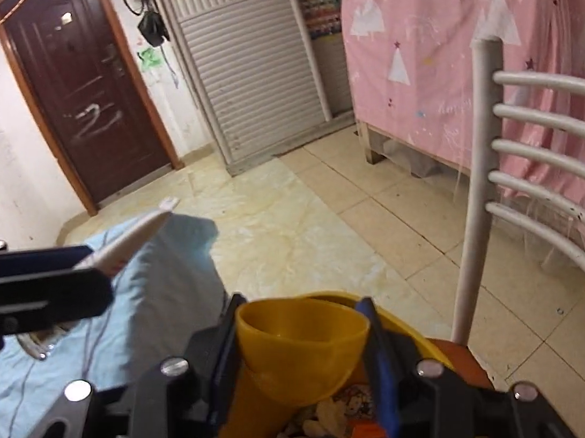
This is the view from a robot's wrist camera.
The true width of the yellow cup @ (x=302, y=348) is 35 mm.
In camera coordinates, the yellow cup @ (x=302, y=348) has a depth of 80 mm.
